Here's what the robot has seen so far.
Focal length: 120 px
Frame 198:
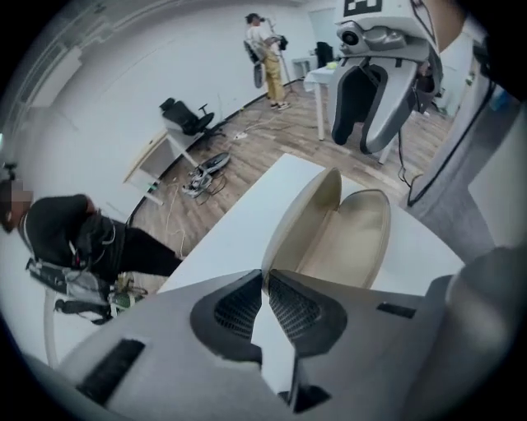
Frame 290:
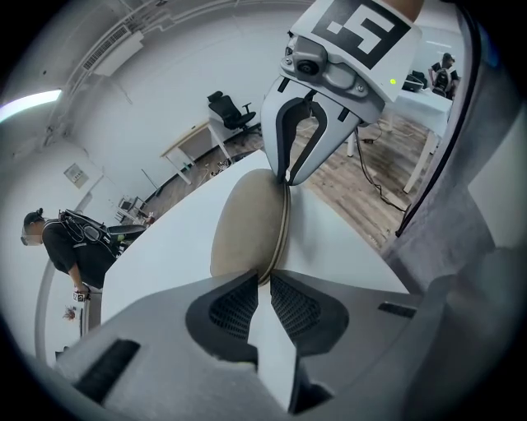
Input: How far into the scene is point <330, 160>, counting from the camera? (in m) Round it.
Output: Depth: 1.3 meters.
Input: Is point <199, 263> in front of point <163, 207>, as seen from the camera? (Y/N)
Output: Y
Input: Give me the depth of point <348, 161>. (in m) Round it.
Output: 1.2 meters.
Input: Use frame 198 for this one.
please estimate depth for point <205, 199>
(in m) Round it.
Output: Somewhere near 1.4 meters.
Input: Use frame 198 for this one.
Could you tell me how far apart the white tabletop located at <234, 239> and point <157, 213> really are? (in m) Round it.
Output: 2.2 meters or so.
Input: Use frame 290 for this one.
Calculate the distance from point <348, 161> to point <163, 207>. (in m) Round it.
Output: Looks like 3.1 meters.
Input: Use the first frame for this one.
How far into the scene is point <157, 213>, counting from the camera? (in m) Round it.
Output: About 1.7 meters from the camera.
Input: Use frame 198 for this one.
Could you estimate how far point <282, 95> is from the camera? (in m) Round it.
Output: Depth: 1.8 meters.
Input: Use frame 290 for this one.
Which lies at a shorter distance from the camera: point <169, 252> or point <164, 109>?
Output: That would be point <169, 252>.
